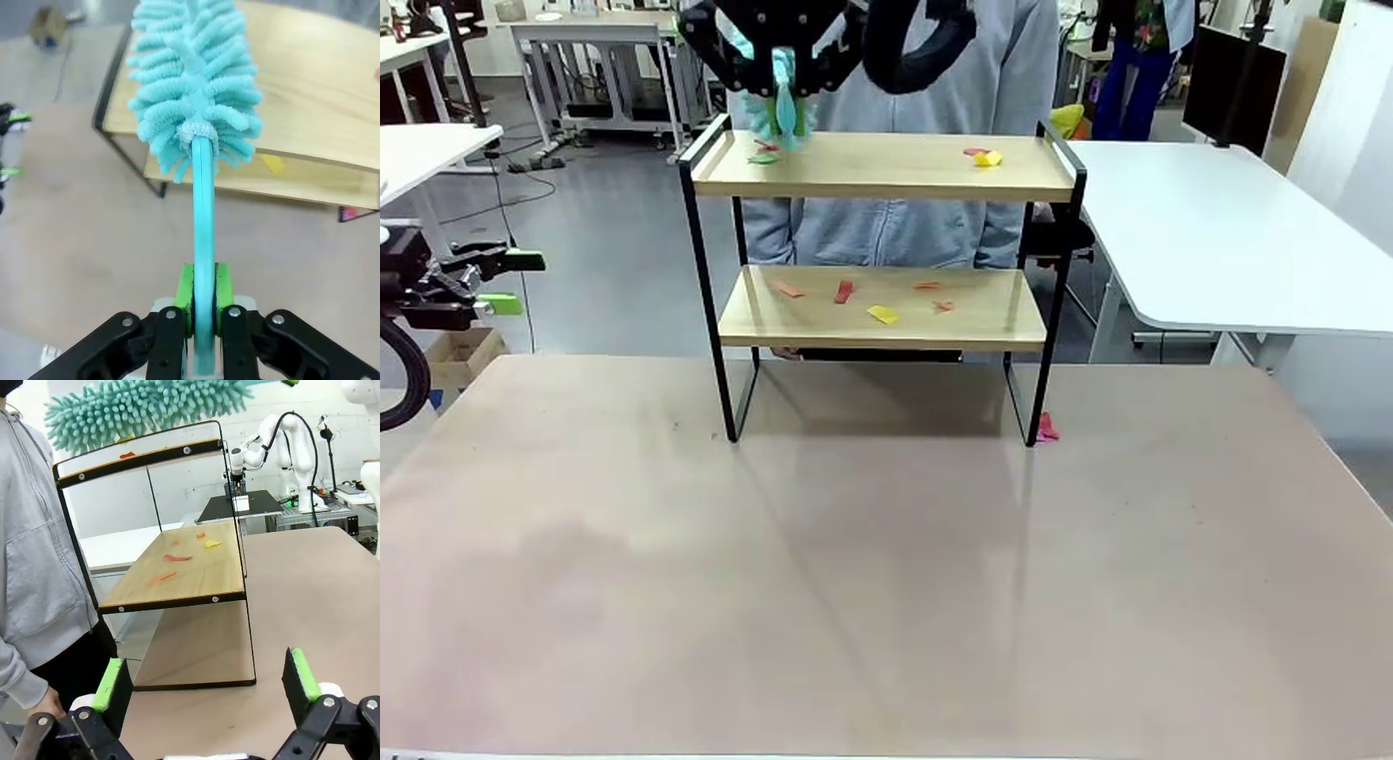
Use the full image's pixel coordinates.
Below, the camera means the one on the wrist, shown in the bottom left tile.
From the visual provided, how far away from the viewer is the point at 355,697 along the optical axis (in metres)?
0.33

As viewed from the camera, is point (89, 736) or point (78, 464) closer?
point (89, 736)

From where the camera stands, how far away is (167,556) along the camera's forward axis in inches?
20.63

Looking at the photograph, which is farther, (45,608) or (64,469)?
(45,608)

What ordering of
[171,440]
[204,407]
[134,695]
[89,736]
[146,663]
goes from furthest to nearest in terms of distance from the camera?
1. [146,663]
2. [134,695]
3. [204,407]
4. [171,440]
5. [89,736]

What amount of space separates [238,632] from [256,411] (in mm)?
3324

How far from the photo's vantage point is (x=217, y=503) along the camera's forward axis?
2517mm

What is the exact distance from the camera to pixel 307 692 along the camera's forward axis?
10.1cm

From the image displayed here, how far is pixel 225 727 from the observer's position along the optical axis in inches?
13.32

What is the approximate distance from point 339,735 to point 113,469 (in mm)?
321

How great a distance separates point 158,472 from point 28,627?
127.95 inches

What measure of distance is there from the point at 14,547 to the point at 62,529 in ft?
0.49

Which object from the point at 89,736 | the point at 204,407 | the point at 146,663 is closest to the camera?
the point at 89,736

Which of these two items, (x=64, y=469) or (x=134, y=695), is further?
(x=134, y=695)

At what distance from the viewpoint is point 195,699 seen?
1.302 ft

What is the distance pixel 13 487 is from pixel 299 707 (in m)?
0.57

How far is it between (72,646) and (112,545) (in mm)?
892

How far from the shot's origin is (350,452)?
3.05 m

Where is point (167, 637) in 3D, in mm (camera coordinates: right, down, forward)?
(-44, 136, 571)

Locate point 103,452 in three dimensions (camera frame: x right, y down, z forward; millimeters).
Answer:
(-109, -150, 333)

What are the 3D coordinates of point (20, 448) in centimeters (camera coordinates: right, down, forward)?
(-36.5, -26.6, 50.9)

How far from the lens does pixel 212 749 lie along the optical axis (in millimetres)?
309

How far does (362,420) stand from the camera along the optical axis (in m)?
2.88
